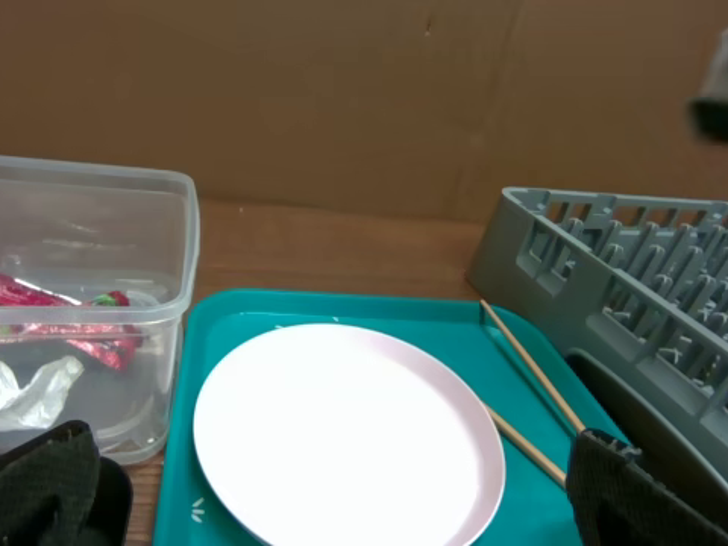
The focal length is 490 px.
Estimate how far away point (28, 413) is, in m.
0.26
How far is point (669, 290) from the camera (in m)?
0.54
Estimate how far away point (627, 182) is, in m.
0.69
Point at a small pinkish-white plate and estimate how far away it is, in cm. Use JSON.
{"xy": [349, 446], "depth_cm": 30.1}
